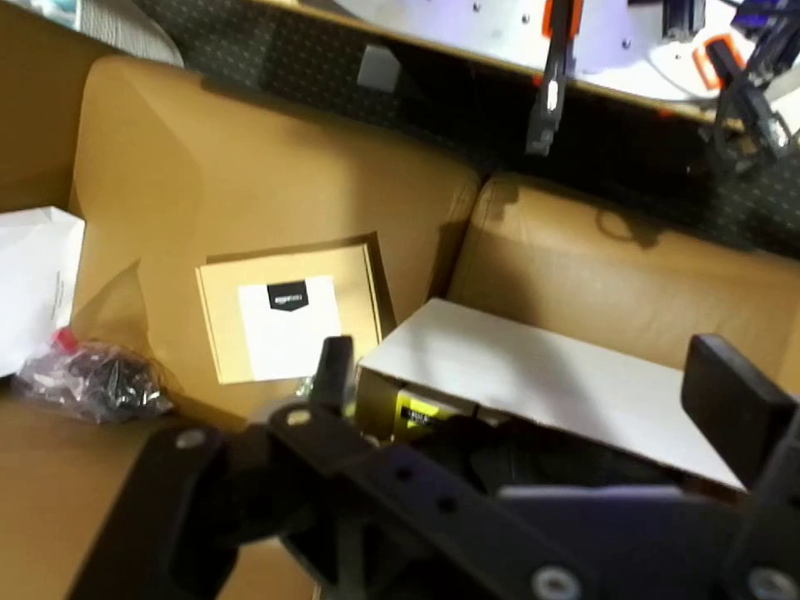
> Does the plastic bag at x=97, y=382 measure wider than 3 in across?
Yep
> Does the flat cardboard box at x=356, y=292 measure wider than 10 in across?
Nope
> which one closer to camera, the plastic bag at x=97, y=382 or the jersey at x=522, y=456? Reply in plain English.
Between the jersey at x=522, y=456 and the plastic bag at x=97, y=382, the nearer to the camera turns out to be the jersey.
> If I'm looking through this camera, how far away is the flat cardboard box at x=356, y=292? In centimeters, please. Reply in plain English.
The camera sees the flat cardboard box at x=356, y=292 at a depth of 78.7 cm.
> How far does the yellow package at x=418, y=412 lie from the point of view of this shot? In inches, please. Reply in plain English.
Relative to the camera, the yellow package at x=418, y=412 sits at a depth of 30.1 in.
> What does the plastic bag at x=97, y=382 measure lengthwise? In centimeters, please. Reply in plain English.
The physical length of the plastic bag at x=97, y=382 comes to roughly 21.5 cm.
